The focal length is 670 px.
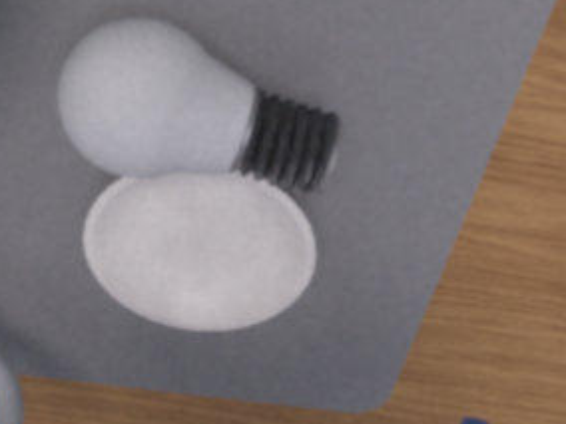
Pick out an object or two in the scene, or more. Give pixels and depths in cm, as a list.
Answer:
- bowl [200,249]: 23.7 cm
- bulb [186,112]: 16.2 cm

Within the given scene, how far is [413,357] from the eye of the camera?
0.284m

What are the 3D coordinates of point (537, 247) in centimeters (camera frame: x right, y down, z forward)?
(9.1, 1.2, 24.3)

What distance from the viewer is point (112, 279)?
0.769 ft

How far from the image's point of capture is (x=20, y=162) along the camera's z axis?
218mm

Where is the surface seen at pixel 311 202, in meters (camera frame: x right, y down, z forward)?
(0.010, -0.004, 0.228)

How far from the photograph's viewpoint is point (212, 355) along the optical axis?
28.1cm

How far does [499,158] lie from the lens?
0.715ft

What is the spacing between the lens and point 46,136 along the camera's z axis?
0.211 m

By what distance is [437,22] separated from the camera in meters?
0.185

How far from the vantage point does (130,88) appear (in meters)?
0.156
